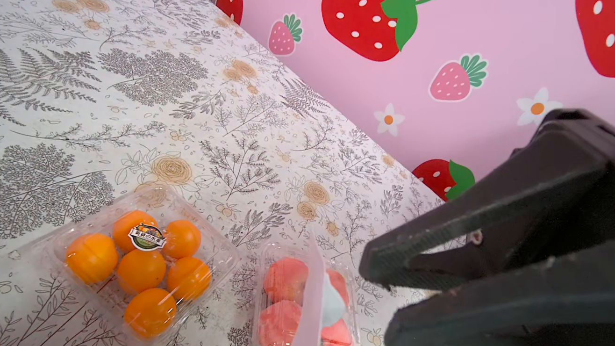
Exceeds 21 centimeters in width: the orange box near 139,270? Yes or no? no
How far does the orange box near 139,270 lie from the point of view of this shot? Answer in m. 0.227
